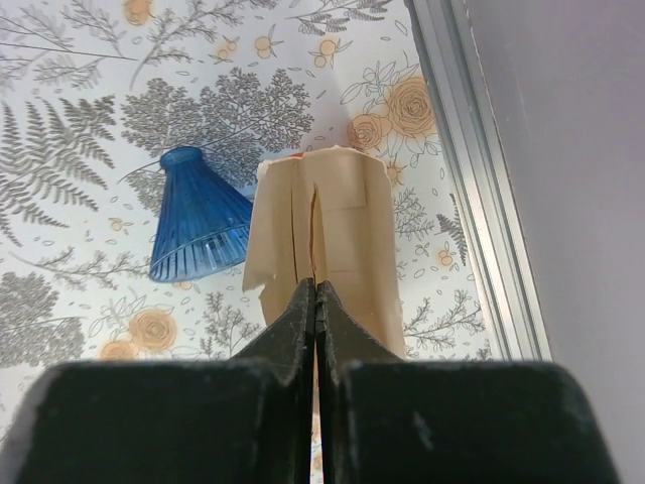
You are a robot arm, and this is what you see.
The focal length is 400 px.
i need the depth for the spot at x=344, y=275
18.7 cm

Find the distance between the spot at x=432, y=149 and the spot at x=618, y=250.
14.0 cm

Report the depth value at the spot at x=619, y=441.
32.3 cm

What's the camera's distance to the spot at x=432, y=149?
30.7 cm

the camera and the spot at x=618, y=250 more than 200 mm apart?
yes

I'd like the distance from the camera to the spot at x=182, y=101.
29.7 cm

